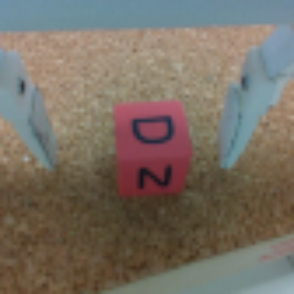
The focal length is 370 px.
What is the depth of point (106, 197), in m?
0.189
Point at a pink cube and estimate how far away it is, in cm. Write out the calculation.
Pixel: (155, 145)
Edges: (154, 103), (154, 194)
Span in the image = 194 - 103 = 91 px
Actual span ≈ 4.5 cm
Depth = focal length × actual span / span in the image = 370 × 4.5 / 91 = 18.3 cm
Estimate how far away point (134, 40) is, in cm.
25.9
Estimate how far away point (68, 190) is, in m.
0.190
